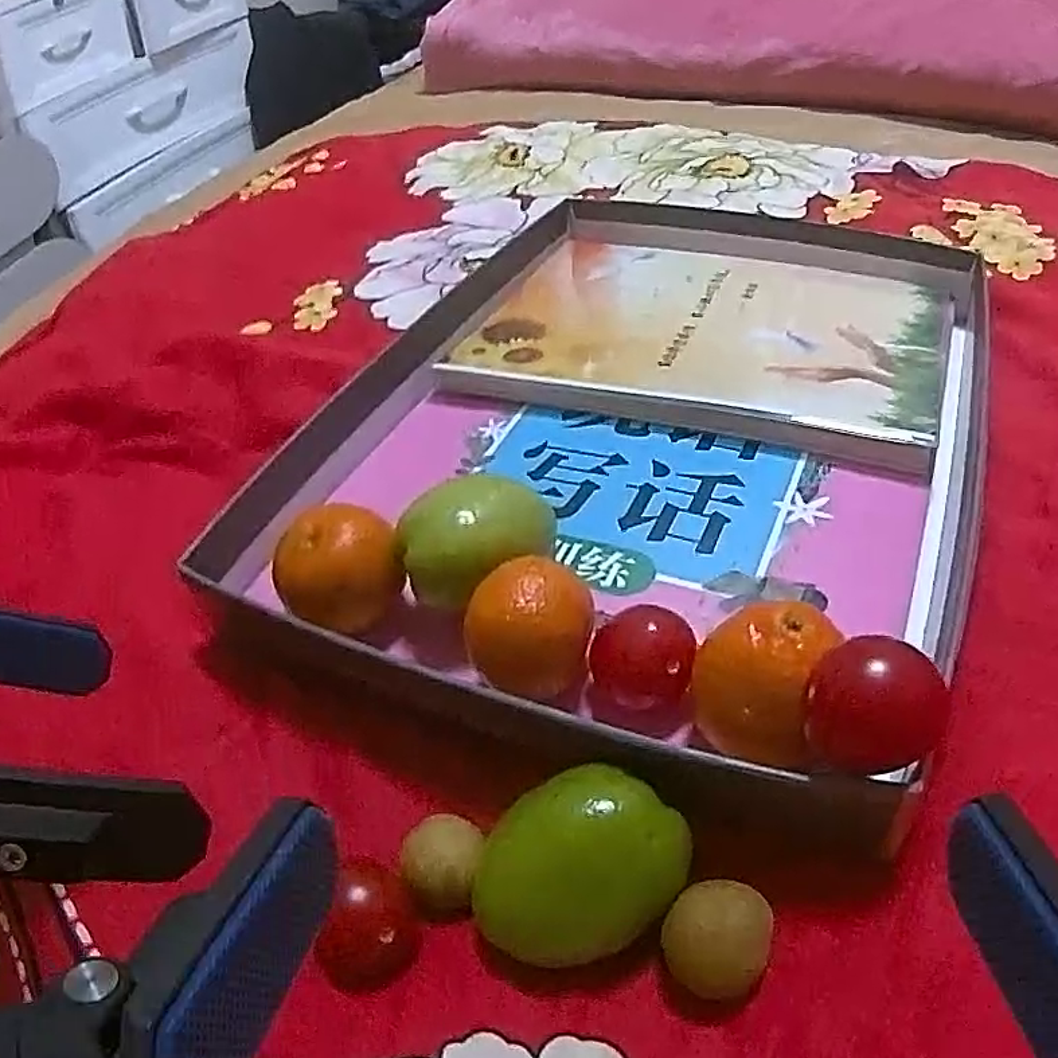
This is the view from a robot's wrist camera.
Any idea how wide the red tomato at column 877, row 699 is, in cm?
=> I'd estimate 3.1 cm.
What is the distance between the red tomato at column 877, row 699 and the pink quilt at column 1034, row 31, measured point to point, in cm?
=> roughly 73.6 cm
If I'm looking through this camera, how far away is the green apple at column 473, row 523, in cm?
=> It's 22.5 cm away.
